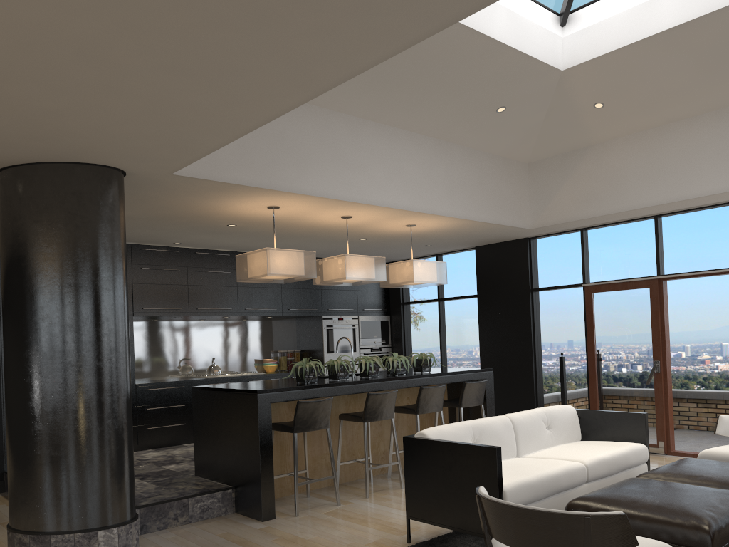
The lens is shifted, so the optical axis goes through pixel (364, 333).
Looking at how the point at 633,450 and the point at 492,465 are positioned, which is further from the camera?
the point at 633,450

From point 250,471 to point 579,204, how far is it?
480cm

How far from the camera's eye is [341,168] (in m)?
5.80

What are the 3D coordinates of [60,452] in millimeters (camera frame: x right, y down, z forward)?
(-2061, 806, 4265)

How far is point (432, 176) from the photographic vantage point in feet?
21.7

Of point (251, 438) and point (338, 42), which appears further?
point (251, 438)

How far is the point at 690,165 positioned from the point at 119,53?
568 cm

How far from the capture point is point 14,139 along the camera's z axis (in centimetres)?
382

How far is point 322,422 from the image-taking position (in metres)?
5.45

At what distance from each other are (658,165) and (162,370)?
21.4ft

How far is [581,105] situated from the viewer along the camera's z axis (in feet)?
21.2

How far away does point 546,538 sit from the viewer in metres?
2.71

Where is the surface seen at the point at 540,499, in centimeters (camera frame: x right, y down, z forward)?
(115, 108, 409)

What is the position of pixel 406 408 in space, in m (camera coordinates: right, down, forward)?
(0.43, 0.76, 6.37)

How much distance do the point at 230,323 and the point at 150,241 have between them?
2006 millimetres

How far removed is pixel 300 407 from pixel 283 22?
130 inches

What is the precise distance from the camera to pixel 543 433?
5.17 m

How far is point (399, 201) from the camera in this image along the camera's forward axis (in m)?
6.28

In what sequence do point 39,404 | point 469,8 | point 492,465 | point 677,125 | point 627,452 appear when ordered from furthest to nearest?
1. point 677,125
2. point 627,452
3. point 39,404
4. point 492,465
5. point 469,8

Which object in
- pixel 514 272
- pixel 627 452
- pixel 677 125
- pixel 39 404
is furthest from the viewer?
pixel 514 272

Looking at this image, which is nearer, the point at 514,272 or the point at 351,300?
the point at 514,272

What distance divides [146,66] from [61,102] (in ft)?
2.26

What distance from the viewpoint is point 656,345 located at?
23.5ft
